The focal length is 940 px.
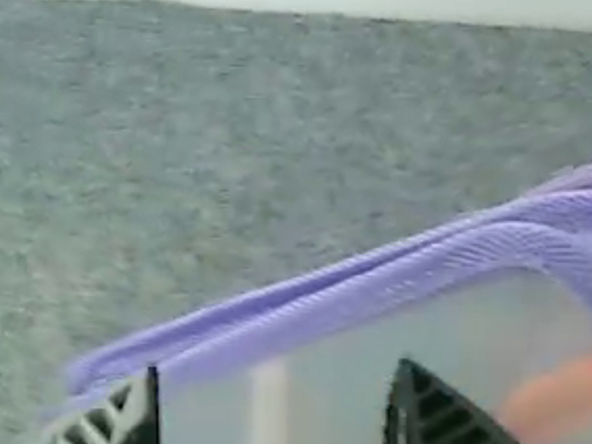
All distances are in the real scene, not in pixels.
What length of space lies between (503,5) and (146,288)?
258 mm

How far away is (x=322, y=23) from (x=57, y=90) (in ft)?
0.50

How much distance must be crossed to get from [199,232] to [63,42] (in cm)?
14.8

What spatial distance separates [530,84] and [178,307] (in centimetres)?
23.1

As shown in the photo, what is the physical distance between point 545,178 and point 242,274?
0.530ft

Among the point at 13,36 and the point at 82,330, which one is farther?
the point at 13,36

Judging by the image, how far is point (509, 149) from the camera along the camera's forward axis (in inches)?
19.31

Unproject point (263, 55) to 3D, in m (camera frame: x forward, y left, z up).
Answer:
(0.518, 0.018, 0.092)

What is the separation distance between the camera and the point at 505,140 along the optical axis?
1.618 feet

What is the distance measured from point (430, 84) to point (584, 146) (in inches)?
3.36

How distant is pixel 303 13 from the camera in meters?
0.54

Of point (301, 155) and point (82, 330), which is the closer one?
point (82, 330)

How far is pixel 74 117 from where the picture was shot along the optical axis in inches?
19.13

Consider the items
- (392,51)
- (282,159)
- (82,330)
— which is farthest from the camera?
(392,51)

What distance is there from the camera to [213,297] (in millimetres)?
429

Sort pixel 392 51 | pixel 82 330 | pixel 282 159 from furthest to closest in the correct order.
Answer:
pixel 392 51
pixel 282 159
pixel 82 330

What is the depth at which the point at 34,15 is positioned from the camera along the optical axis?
526 millimetres

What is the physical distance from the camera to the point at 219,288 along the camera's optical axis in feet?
1.42

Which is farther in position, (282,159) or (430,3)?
(430,3)

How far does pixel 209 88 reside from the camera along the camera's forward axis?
502 millimetres

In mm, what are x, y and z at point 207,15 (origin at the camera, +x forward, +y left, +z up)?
(534, 50, 117)

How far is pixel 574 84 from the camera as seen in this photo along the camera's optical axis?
0.52m

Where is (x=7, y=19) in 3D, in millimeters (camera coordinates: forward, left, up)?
(523, 162, 114)
